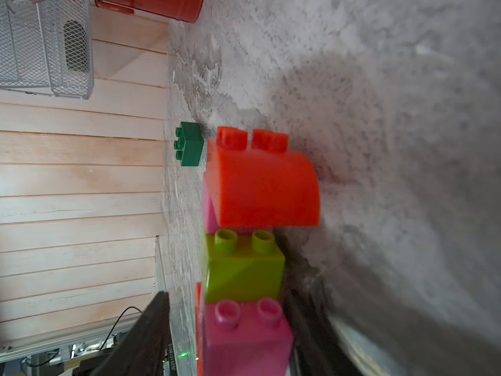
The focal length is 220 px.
For alignment with the lime green brick near (x=242, y=267), how should the TCP move sideways and vertically in the tool frame?
Right: 0.004 m, up: 0.025 m
Tell me the distance from the viewpoint to the lime green brick near (x=242, y=267).
0.080 m
